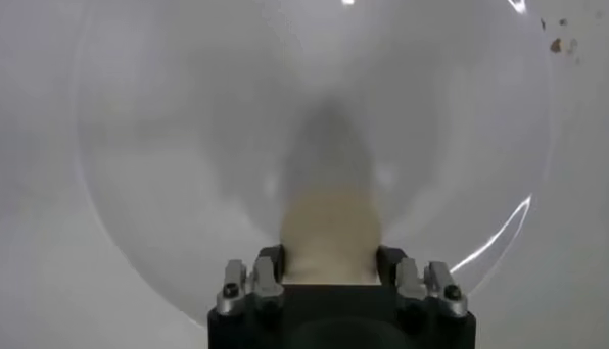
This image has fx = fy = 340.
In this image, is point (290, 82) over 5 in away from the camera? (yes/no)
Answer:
Yes
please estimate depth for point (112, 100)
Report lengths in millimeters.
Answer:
About 224 mm.
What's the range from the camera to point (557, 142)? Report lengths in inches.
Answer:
It's 9.8 in away.
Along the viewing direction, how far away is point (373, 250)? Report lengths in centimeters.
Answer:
21.4 cm, roughly.
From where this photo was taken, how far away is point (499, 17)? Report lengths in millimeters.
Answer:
Somewhere near 230 mm.
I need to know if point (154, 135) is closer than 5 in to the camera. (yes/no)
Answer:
No
